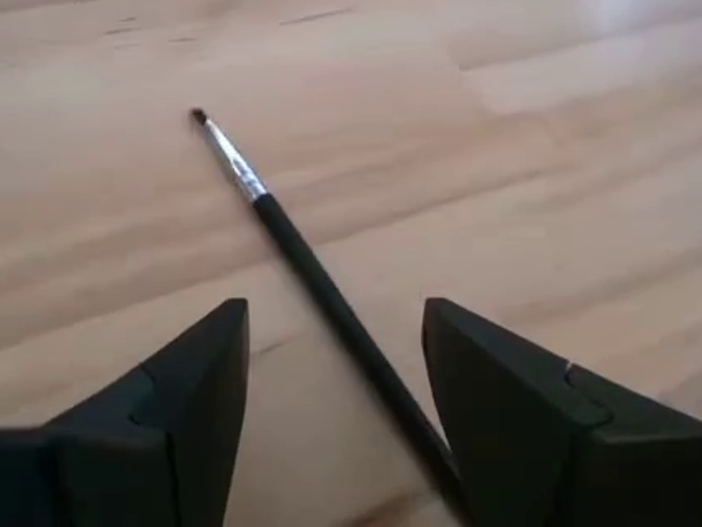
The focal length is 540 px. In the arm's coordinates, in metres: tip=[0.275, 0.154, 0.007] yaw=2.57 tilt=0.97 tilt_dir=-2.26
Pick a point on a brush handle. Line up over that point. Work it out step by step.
Brush handle: at (416, 429)
Going straight down, the gripper lands at: (318, 364)
Offset right in the image ≈ 0.022 m
Offset up in the image ≈ -0.014 m
Image right, in the arm's axes = (cos(yaw), sin(yaw)) = (cos(2.57), sin(2.57)) = (-0.841, 0.541)
Image up, in the arm's axes = (-sin(yaw), cos(yaw)) = (-0.541, -0.841)
Move = offset right × image right + offset up × image up = 0.022 × (-0.841, 0.541) + (-0.014) × (-0.541, -0.841) = (-0.011, 0.024) m
Goal = tip + move = (0.275, 0.154) + (-0.011, 0.024) = (0.264, 0.178) m
Length of the move = √((-0.011)² + 0.024²) = 0.026 m
Lined up already (within 0.02 m)? 0.026 ≥ 0.02, so no
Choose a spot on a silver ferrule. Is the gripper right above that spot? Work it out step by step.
Silver ferrule: at (247, 180)
Going straight down, the gripper lands at: (318, 364)
Offset right in the image ≈ -0.020 m
Offset up in the image ≈ 0.051 m
Image right, in the arm's axes = (cos(yaw), sin(yaw)) = (cos(2.57), sin(2.57)) = (-0.841, 0.541)
Image up, in the arm's axes = (-sin(yaw), cos(yaw)) = (-0.541, -0.841)
Move = offset right × image right + offset up × image up = -0.020 × (-0.841, 0.541) + 0.051 × (-0.541, -0.841) = (-0.011, -0.054) m
Goal = tip + move = (0.275, 0.154) + (-0.011, -0.054) = (0.264, 0.100) m
Length of the move = √((-0.011)² + (-0.054)²) = 0.055 m
Lined up (within 0.02 m)? 0.055 ≥ 0.02, so no
